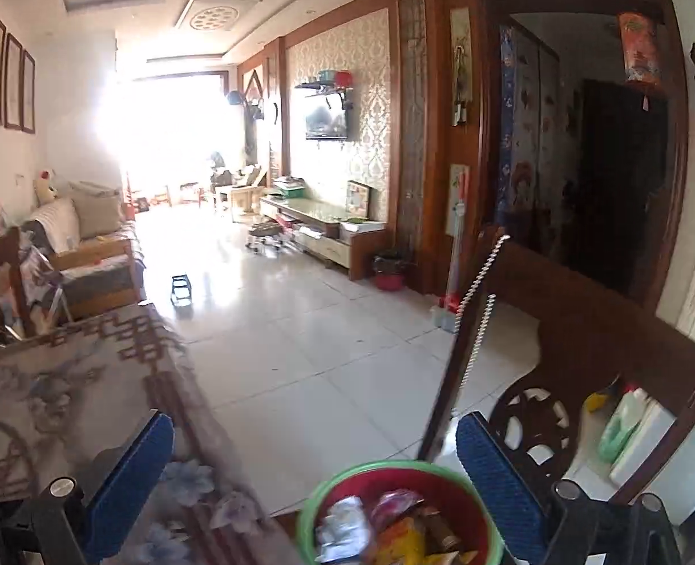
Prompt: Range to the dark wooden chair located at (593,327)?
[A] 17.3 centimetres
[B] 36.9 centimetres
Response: B

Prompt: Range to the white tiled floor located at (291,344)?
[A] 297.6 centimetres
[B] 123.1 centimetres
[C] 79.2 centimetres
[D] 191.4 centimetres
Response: D

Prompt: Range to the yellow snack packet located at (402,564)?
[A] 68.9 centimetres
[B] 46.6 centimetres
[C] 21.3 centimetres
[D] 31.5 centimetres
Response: D

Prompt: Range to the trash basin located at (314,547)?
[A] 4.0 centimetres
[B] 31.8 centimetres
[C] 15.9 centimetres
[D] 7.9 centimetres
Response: B

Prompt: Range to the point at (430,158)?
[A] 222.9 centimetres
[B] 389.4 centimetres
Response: A

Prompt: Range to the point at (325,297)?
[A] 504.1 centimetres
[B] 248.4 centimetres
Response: B

